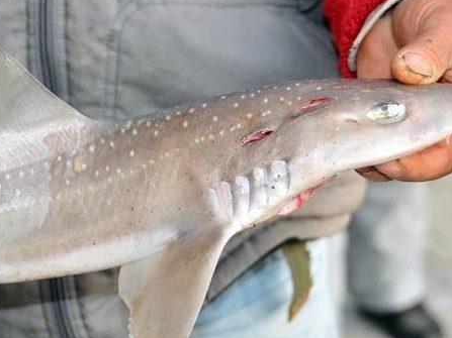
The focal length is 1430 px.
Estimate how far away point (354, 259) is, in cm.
385.2
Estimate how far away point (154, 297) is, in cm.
173.8
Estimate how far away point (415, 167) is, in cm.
180.8
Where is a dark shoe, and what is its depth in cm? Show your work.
Pixel: (408, 326)
Opposite edges: (359, 313), (443, 334)
Apparent span = sqrt((443 - 359)^2 + (334 - 313)^2) = 87 px
True span ≈ 22.0 cm
Distance = focal length * true span / apparent span = 1430 * 22.0 / 87 = 361.6 cm
